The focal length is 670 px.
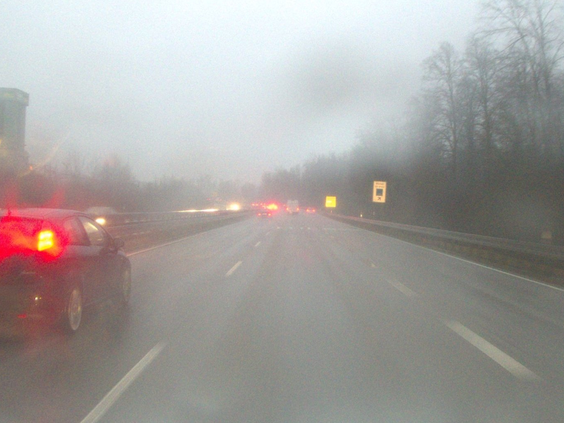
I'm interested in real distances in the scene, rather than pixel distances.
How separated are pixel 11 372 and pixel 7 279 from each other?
801mm

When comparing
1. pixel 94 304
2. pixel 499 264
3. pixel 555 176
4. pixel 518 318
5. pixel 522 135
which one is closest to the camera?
pixel 94 304

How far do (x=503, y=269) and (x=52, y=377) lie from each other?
47.5 feet

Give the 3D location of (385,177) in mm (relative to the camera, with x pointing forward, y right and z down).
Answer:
(61486, 9669, -3050)

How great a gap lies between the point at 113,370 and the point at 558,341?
514 cm

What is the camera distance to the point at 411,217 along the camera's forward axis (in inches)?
2406

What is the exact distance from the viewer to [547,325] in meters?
9.20

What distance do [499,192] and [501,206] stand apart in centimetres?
72

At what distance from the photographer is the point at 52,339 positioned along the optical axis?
7117 millimetres

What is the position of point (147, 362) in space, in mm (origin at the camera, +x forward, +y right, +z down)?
(6643, -1324, 1420)

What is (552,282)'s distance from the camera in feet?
48.0

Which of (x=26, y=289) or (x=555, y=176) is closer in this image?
(x=26, y=289)

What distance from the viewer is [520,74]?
102ft

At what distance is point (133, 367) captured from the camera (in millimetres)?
6402

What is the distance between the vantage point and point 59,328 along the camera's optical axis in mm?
7409

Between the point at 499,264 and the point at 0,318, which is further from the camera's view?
the point at 499,264

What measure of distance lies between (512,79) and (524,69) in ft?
2.48

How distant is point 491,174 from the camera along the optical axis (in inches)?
1359

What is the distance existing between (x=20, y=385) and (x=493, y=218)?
94.7ft

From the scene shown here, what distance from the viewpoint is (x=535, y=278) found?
15867 millimetres

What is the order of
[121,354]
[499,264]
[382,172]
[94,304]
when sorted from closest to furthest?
[121,354]
[94,304]
[499,264]
[382,172]

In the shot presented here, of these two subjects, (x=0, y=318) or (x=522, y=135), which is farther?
(x=522, y=135)

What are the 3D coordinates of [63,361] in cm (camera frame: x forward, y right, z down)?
(657, -212, 139)
